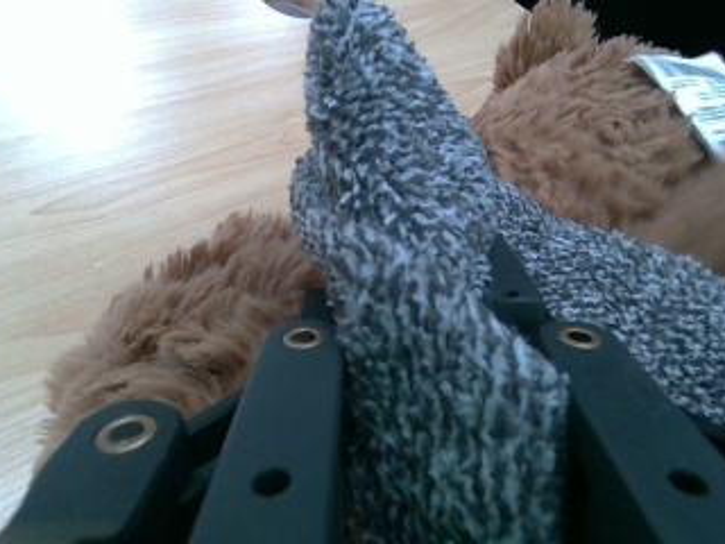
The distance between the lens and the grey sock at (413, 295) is 7 cm.
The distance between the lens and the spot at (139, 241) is 22 cm.
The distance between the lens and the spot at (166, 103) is 28 cm.
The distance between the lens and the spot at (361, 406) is 7 cm.
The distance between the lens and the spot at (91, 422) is 6 cm.
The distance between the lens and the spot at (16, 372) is 18 cm.
